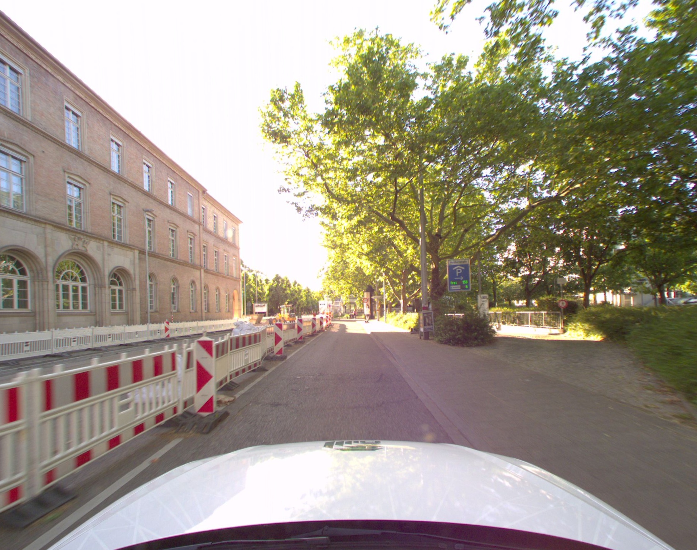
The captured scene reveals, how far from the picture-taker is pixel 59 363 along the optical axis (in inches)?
503

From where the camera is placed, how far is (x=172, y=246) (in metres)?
28.7

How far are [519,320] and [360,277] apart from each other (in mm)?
28808

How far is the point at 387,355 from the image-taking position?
11864 millimetres

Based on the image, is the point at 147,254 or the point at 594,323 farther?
the point at 147,254

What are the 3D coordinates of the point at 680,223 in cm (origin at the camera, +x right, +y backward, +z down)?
(1368, -1464, -206)

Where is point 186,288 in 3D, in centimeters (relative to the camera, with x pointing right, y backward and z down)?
(-1386, -2964, 122)

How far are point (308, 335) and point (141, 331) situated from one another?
369 inches

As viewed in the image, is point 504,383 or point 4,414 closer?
point 4,414

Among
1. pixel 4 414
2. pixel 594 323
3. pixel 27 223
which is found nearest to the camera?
pixel 4 414

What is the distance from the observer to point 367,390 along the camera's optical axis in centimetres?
652

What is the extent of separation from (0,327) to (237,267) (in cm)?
3072

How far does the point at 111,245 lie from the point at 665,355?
24582mm

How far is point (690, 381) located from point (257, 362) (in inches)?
318

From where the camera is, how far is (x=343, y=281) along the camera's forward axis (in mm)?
53036

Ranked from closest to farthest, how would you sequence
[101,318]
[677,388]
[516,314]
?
1. [677,388]
2. [101,318]
3. [516,314]

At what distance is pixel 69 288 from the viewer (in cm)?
1788

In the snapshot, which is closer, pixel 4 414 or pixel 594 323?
pixel 4 414

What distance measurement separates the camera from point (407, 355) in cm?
1089

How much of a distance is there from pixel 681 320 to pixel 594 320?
893 cm

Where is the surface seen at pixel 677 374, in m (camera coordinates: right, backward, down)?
(4.72, -4.89, 1.41)

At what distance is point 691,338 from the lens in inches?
188

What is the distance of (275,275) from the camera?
70.3m
